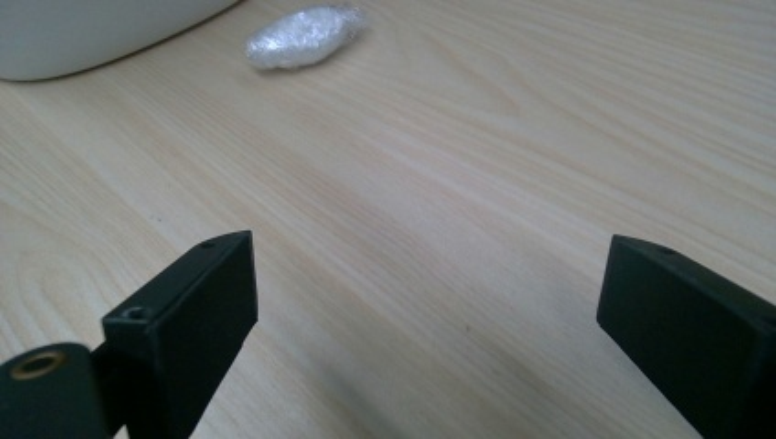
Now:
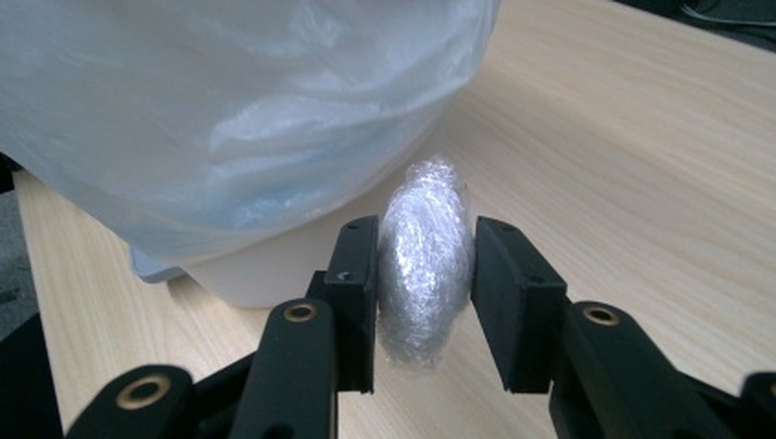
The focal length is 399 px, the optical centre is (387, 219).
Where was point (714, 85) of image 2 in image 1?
out of view
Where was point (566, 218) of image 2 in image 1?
out of view
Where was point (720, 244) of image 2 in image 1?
out of view
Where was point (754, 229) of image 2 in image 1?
out of view
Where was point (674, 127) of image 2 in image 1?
out of view
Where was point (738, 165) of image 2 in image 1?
out of view
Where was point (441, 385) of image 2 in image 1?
[288, 112]
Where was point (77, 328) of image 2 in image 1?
out of view
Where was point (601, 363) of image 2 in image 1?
on the gripper
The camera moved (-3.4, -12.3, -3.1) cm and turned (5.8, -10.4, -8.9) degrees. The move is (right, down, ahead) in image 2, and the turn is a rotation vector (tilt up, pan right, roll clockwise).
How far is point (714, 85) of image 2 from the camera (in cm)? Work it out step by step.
Match in image 1: out of view, so can't triangulate
Depth by eye ≈ 33.2 cm
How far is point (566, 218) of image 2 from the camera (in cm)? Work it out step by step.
Match in image 1: out of view, so can't triangulate
Depth by eye ≈ 27.0 cm
